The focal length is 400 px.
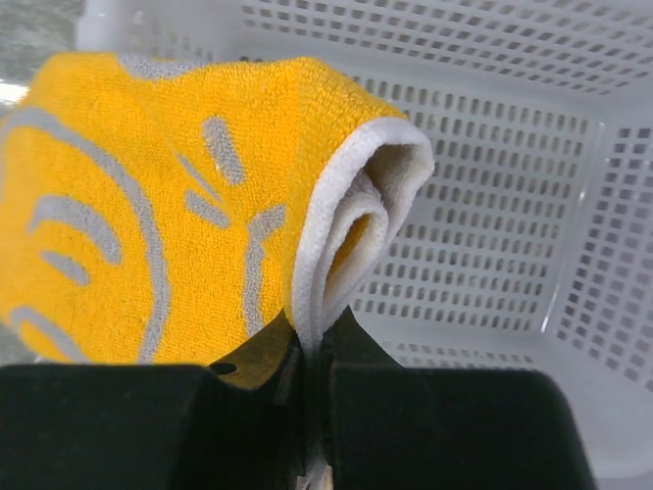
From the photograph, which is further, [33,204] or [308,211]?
[33,204]

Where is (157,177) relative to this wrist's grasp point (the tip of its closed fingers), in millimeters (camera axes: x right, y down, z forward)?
(-65, -45, 9)

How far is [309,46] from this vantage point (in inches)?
10.26

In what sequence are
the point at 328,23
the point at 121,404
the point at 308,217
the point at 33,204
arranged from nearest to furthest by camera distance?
the point at 121,404 → the point at 308,217 → the point at 33,204 → the point at 328,23

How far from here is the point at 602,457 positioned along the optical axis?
0.790 feet

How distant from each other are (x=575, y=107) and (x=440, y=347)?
0.202 metres

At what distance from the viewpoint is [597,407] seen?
0.866ft

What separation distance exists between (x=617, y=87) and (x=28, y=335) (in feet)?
1.192

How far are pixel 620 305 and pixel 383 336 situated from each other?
165 millimetres

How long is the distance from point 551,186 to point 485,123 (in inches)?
2.82

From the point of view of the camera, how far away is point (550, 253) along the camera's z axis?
313 mm

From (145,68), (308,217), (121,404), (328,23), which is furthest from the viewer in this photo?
(328,23)

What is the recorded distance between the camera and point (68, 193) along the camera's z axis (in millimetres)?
167

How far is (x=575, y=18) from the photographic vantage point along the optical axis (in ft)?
0.659

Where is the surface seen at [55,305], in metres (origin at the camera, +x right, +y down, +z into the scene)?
(-0.123, 0.028, 0.175)

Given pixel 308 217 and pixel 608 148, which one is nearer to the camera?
pixel 308 217

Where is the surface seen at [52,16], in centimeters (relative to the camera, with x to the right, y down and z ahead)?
(-18.1, -14.5, 25.6)

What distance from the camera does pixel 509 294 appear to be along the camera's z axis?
1.039 ft

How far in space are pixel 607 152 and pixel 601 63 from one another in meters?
0.075

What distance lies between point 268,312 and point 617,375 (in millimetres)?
254

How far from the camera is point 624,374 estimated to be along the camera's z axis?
264 mm

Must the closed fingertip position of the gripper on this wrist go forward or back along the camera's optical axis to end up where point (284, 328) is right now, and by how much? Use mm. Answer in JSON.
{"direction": "back", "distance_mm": 51}

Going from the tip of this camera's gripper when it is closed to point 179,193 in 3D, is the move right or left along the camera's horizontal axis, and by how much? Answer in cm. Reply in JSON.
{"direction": "left", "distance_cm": 5.6}

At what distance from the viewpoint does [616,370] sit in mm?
269

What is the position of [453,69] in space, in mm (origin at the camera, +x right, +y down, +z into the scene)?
(80, -116, 269)

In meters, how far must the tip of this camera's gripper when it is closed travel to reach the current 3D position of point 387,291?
0.169

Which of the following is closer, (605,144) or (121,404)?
(121,404)
